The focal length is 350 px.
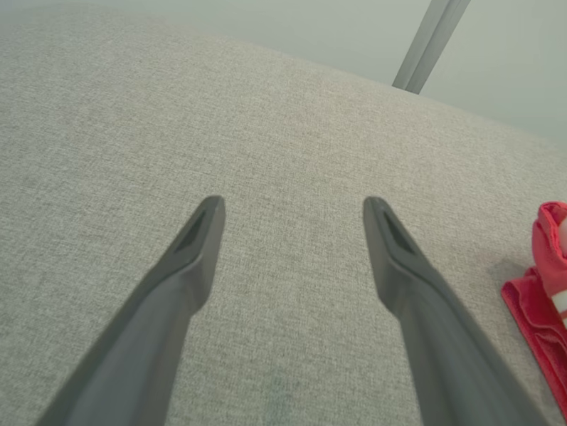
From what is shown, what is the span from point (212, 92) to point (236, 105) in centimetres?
2.6

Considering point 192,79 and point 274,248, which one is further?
point 192,79

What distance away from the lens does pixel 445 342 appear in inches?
2.73

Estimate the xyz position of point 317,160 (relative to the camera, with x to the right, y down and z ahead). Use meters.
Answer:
(0.025, -0.039, 0.257)

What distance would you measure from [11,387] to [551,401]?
24.6 cm

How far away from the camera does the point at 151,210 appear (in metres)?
0.193

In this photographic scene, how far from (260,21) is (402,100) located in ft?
1.351

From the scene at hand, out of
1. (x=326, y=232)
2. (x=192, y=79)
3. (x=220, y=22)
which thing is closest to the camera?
(x=326, y=232)

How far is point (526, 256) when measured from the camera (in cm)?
24.1

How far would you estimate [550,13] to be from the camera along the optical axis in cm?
60.5

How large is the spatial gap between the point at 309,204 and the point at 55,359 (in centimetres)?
15.1

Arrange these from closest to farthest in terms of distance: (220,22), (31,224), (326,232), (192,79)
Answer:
(31,224) → (326,232) → (192,79) → (220,22)

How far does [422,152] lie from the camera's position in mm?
302

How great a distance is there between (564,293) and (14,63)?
383mm

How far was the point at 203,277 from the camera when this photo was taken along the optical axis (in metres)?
0.088

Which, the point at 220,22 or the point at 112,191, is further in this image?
the point at 220,22

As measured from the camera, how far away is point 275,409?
0.149m

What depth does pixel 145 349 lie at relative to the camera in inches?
2.64

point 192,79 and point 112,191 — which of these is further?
point 192,79

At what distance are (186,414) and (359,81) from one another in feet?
1.161

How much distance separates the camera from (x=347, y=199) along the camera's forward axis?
0.236 m

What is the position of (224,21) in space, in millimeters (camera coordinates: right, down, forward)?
(-115, -373, 655)

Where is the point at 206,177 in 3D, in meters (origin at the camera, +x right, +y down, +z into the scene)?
(-0.048, -0.022, 0.218)
